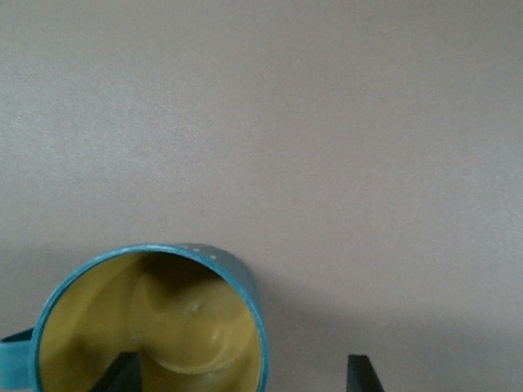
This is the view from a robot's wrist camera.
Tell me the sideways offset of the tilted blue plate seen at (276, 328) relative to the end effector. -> No tilted blue plate visible
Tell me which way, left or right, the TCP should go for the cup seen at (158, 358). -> Left
